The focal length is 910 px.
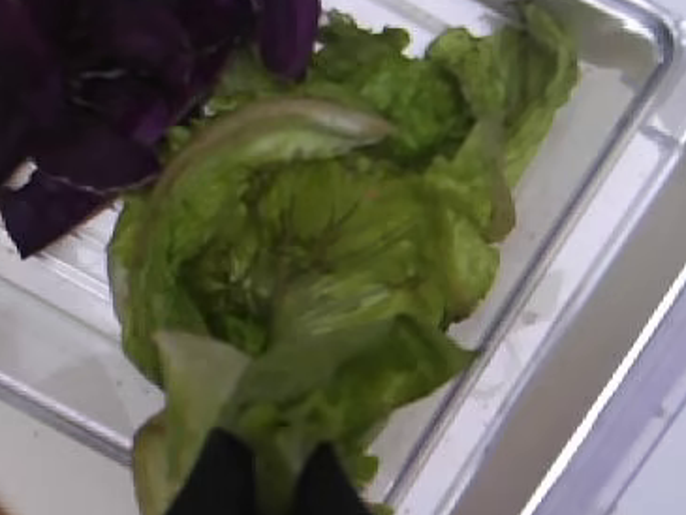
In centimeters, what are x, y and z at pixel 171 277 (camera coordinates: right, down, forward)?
(-4.1, 0.5, 21.6)

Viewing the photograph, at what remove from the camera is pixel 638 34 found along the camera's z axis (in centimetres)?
19.2

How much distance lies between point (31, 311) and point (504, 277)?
12.5cm

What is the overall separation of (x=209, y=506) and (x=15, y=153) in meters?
0.155

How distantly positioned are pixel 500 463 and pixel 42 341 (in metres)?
0.127

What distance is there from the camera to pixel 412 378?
133 mm

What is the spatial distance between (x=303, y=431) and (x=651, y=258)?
0.487 ft

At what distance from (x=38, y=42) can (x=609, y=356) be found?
159 mm

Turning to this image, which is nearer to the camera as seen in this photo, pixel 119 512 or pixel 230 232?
pixel 230 232

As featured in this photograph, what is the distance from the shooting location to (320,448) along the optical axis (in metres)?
0.110

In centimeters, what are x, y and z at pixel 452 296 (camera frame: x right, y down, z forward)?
(2.4, 0.9, 20.8)

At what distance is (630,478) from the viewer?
0.252 meters

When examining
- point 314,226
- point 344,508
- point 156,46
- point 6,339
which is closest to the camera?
point 344,508

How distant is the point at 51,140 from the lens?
0.217 m

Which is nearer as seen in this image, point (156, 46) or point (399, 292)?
point (156, 46)

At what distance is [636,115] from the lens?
189 millimetres

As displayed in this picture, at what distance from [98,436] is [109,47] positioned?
4.33 inches

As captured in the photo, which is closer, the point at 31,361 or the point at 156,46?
the point at 156,46

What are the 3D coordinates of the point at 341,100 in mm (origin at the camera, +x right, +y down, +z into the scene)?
(0, -35, 205)

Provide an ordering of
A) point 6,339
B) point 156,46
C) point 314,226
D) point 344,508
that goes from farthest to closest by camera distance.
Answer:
point 6,339, point 314,226, point 156,46, point 344,508

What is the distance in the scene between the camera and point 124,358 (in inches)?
9.61

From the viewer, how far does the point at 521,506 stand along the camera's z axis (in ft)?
0.802

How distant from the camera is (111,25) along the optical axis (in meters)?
0.195
